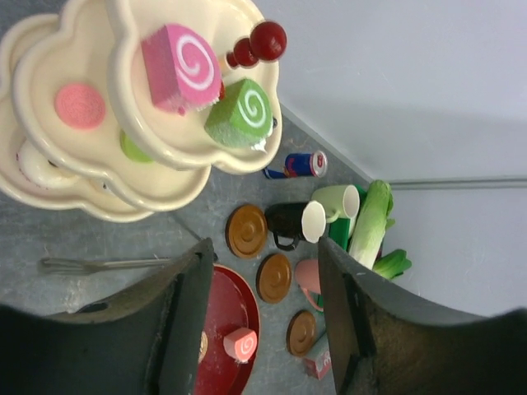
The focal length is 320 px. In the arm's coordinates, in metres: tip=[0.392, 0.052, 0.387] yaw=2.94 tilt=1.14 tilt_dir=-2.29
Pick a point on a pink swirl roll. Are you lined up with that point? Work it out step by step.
Pink swirl roll: at (181, 67)
Where the gripper would land if it went straight down: (46, 223)
Offset right in the image ~ 0.014 m
Offset up in the image ~ 0.117 m
Image right, in the arm's axes = (cos(yaw), sin(yaw)) = (cos(2.94), sin(2.94)) = (-0.980, 0.200)
Image up, in the arm's axes = (-sin(yaw), cos(yaw)) = (-0.200, -0.980)
Move = offset right * image right + offset up * image up = 0.014 * (-0.980, 0.200) + 0.117 * (-0.200, -0.980) = (-0.037, -0.112) m
Goal = tip + move = (0.392, 0.052) + (-0.037, -0.112) = (0.355, -0.060) m
Distance to move = sqrt((-0.037)**2 + (-0.112)**2) = 0.118 m
Lined up (within 0.02 m)? 0.118 >= 0.02, so no
